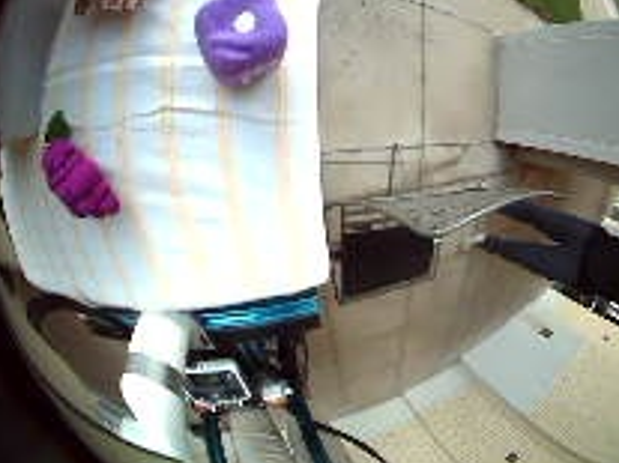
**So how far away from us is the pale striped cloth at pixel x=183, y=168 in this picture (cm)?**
24.1

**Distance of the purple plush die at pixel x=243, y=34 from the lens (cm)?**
12.9

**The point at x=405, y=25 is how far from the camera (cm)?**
72.0

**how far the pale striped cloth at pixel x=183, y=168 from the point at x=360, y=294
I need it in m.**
0.677

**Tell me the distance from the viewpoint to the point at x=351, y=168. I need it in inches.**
41.2

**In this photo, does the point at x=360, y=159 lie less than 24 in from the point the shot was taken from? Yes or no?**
No

